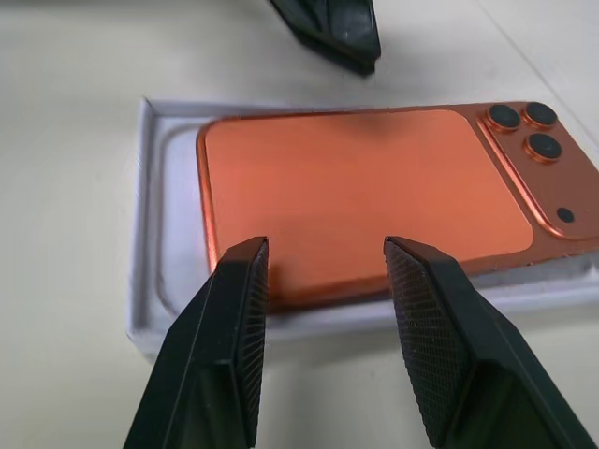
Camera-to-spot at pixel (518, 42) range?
Approximately 27.6 cm
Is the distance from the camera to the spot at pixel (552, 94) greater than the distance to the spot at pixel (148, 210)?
Yes
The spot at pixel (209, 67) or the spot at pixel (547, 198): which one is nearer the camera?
The spot at pixel (547, 198)
